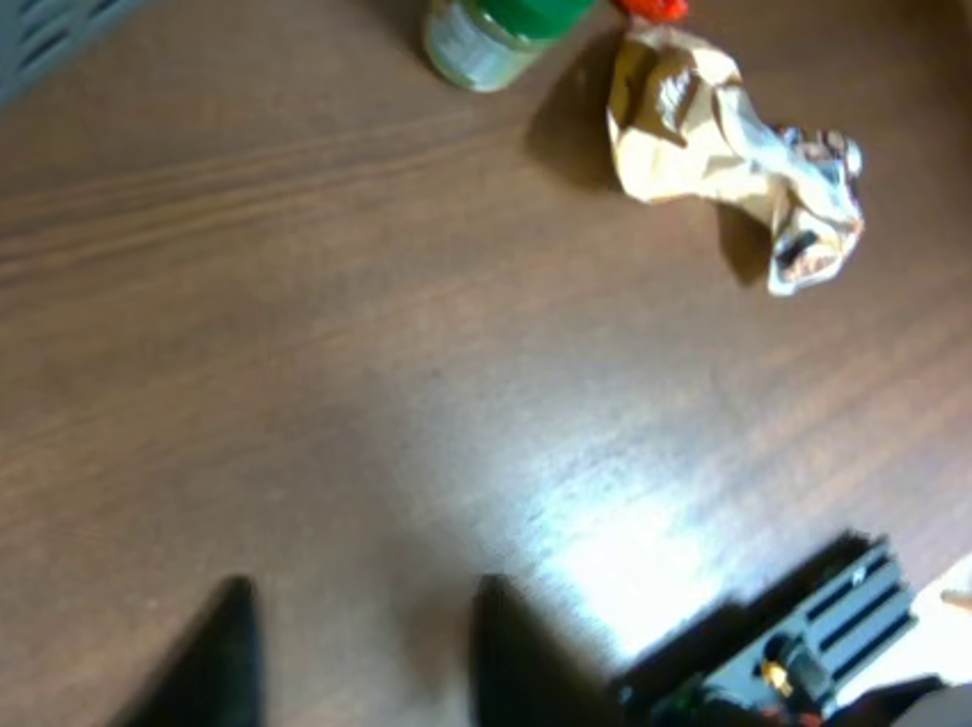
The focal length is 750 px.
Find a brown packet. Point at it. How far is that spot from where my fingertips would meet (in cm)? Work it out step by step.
Where the fingertips would meet: at (389, 616), depth ≈ 9.5 cm
Brown packet: at (698, 147), depth ≈ 44.7 cm
Ahead = object depth - fingertip depth = 44.7 - 9.5 = 35.2 cm
Right of the fingertips ≈ 18.3 cm
Down from the fingertips ≈ -15.8 cm
Total distance = √(ahead² + right² + down²) = √(35.2² + 18.3² + (-15.8)²) = 42.7 cm
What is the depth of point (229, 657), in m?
0.071
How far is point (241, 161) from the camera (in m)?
0.377
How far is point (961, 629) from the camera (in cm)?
152.5
